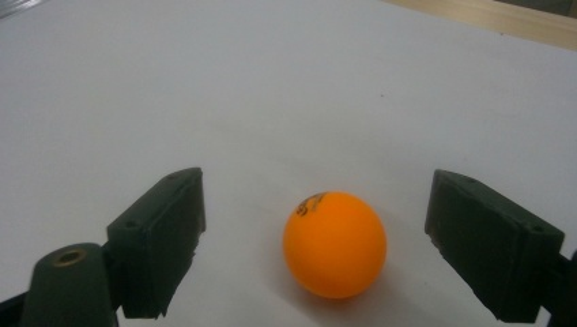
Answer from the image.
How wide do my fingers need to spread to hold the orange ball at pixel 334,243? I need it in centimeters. ~4 cm.
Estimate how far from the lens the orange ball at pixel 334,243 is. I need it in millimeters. ~106 mm.
